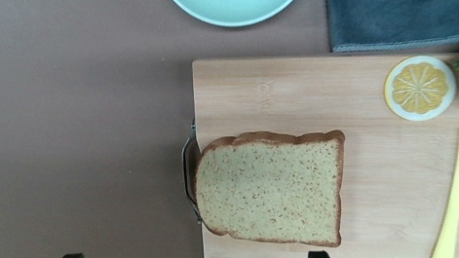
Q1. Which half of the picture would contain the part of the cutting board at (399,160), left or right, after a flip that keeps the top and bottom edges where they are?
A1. left

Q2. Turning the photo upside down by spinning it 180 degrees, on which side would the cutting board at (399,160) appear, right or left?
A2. left

